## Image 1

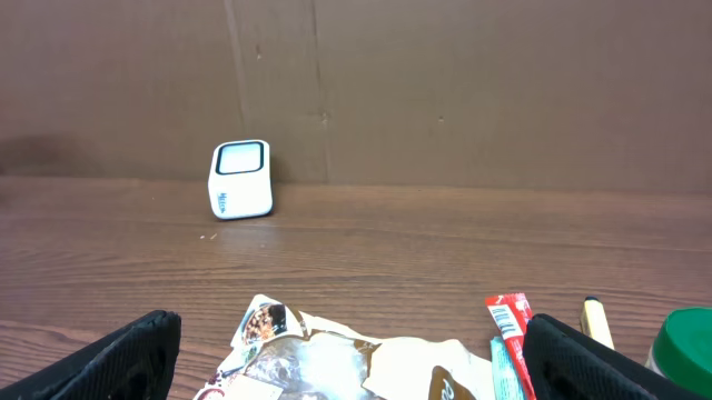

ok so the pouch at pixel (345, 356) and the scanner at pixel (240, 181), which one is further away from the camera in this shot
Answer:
The scanner.
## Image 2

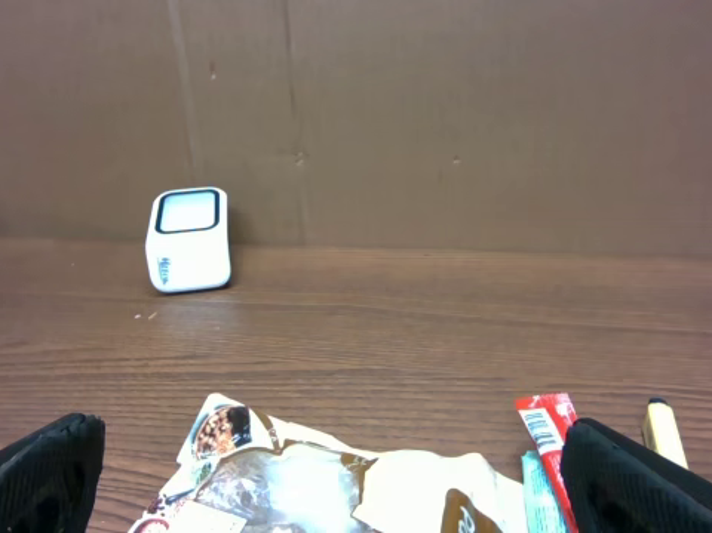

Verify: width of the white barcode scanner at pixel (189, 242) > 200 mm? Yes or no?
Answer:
No.
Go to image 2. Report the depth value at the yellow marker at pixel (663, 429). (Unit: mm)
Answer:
Approximately 293 mm.
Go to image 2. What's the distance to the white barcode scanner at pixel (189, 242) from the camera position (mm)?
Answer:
Approximately 526 mm.
